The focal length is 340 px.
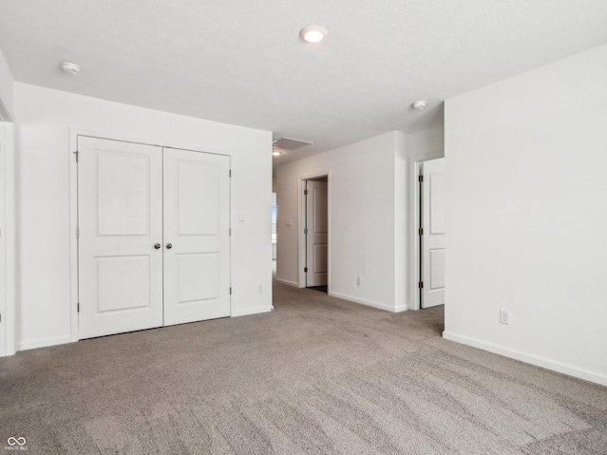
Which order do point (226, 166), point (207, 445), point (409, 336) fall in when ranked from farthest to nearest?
point (226, 166) → point (409, 336) → point (207, 445)

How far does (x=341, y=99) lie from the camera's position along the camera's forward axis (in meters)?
3.30

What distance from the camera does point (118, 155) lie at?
3.43 m

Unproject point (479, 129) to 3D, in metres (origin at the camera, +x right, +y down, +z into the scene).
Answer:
(1.58, -0.88, 3.04)

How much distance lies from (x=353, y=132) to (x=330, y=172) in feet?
3.55

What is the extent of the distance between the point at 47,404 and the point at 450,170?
3.62 m

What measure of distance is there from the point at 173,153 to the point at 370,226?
2693mm

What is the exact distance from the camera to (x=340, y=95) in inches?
126

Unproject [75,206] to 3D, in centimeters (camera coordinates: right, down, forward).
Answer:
(-215, -20, 319)

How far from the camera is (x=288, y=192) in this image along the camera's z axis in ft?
21.2

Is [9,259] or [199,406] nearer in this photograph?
[199,406]

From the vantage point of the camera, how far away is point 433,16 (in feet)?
6.61

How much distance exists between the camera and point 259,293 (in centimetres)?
437

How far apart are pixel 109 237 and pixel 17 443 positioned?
79.8 inches

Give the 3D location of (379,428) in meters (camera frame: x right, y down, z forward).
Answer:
(0.41, 1.08, 1.81)

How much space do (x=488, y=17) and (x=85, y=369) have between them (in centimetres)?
367

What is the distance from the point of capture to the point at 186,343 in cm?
318

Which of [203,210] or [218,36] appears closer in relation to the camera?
[218,36]

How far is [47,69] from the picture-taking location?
2.69 metres

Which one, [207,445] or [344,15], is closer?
[207,445]

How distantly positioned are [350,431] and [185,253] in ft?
8.90

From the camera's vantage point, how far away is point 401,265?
175 inches

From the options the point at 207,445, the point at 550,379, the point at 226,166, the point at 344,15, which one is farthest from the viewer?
the point at 226,166
